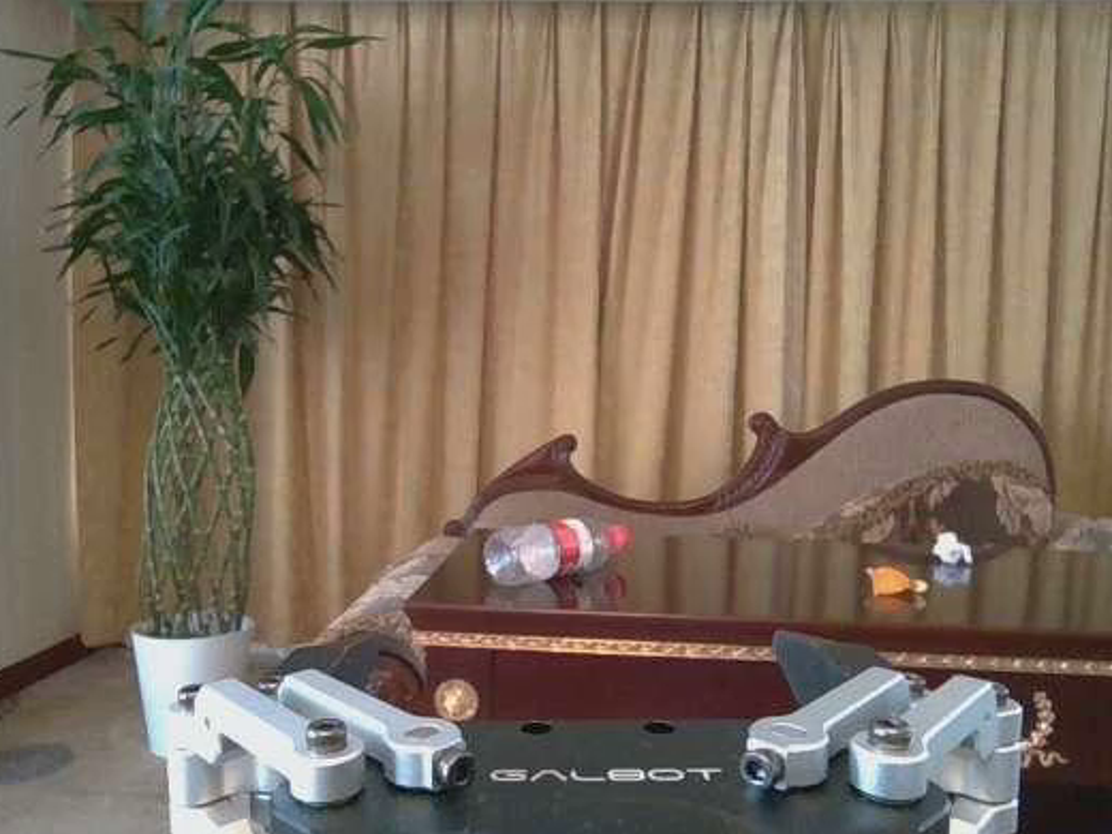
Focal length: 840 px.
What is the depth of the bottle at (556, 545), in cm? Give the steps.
Actual size: about 5.8 cm
Endpoints: (553, 522), (561, 574)
Size in the image = sqrt((561 - 553)^2 + (574 - 522)^2) = 53 px
Distance from the camera = focal length * actual size / size in the image = 840 * 5.8 / 53 = 91.9 cm
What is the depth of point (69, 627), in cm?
300.6
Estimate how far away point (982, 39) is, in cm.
280.7
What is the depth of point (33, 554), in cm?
281.2
